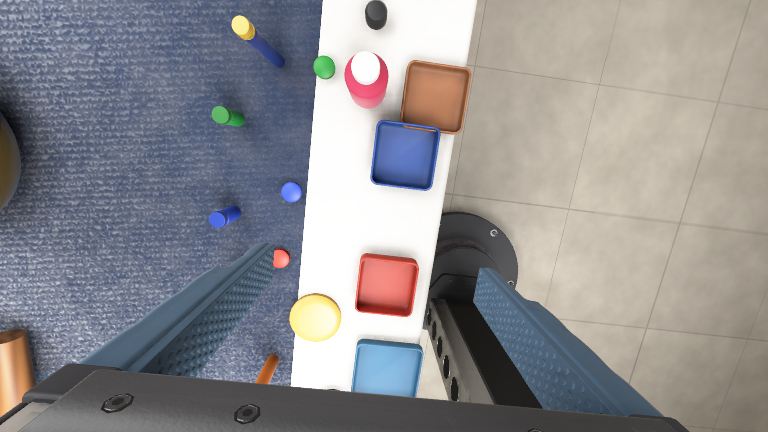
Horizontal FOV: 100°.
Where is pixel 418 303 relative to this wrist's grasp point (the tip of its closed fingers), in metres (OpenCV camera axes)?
(0.058, 0.100, 0.298)

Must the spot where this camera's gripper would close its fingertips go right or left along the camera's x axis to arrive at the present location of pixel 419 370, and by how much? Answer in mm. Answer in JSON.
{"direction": "right", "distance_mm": 60}

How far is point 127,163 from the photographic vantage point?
44.6cm

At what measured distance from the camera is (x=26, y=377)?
480 mm

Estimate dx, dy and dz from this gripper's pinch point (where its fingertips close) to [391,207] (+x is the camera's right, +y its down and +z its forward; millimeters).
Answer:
(16, -49, 266)

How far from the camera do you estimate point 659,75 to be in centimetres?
113.9

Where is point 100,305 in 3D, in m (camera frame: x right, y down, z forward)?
(-0.427, 0.135, 0.486)

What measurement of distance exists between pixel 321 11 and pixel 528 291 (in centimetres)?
123.0

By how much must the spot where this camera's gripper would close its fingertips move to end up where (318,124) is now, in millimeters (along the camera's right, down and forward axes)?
(-86, -162, 240)

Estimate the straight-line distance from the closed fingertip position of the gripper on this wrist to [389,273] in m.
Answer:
0.29

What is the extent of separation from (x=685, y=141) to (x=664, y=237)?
14.40 inches

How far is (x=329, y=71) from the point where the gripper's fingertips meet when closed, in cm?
32.0

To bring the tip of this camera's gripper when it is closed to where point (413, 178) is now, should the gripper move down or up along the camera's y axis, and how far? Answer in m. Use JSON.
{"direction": "up", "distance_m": 0.090}

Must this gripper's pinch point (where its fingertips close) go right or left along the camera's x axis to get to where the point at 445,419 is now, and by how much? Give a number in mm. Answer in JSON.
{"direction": "right", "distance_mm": 17}

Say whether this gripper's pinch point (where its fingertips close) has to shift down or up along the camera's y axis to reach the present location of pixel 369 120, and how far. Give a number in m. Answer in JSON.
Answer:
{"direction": "up", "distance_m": 0.168}

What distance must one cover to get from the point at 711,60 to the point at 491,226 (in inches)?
37.71

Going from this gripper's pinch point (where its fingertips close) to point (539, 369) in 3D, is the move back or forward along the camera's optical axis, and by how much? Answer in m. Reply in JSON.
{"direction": "back", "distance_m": 0.078}

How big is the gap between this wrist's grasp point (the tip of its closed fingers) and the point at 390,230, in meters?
0.27

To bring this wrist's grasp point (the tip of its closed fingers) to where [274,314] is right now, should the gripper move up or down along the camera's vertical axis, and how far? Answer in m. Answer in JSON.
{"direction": "down", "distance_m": 0.115}

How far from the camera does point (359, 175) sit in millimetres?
460
